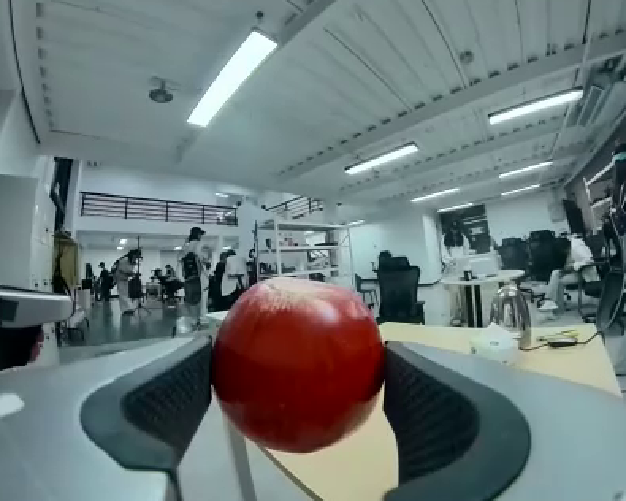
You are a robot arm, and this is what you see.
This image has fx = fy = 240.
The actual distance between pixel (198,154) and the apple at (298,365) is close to 382 cm.
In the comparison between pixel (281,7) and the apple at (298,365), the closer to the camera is the apple at (298,365).
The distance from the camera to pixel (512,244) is 415 cm.
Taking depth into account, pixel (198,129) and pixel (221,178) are 133 cm apart.
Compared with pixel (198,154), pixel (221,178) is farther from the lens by 55 cm.
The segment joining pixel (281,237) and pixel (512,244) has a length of 463 cm.
